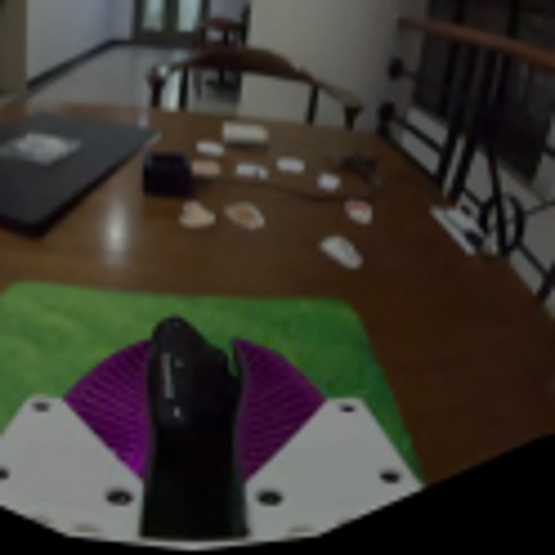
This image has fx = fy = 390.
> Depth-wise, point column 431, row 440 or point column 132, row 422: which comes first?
point column 132, row 422
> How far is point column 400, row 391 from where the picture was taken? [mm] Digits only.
247
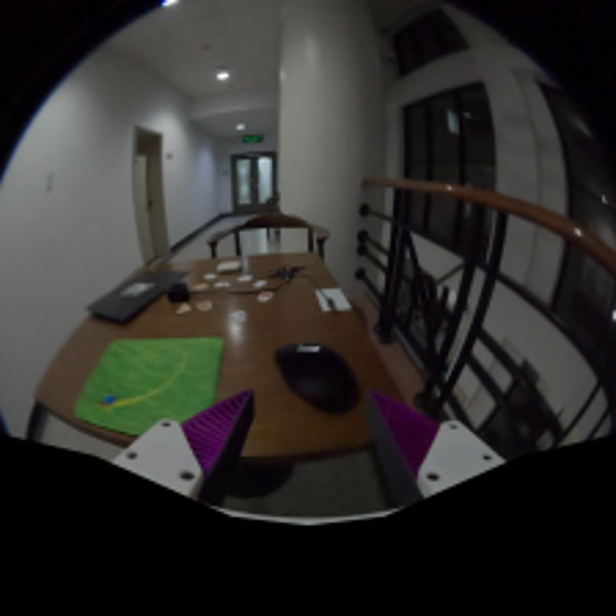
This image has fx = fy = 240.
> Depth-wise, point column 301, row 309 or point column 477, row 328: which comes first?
point column 301, row 309
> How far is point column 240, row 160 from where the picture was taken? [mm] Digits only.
5348
